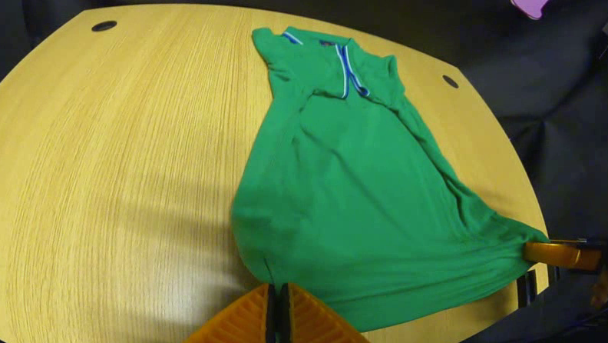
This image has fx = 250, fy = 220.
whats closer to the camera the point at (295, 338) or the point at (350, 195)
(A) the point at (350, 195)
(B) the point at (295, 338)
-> (B) the point at (295, 338)
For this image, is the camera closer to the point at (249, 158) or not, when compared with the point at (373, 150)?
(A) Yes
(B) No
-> (A) Yes
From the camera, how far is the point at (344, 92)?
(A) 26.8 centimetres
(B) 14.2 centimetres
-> (A) 26.8 centimetres
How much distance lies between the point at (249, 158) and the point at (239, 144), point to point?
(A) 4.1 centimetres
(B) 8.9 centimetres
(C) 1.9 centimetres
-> (C) 1.9 centimetres
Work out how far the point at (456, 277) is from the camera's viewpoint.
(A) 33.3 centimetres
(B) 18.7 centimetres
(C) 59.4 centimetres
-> (B) 18.7 centimetres
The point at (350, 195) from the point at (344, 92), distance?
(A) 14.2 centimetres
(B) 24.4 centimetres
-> (A) 14.2 centimetres
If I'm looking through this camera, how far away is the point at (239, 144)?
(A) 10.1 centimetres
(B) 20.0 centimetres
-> (B) 20.0 centimetres
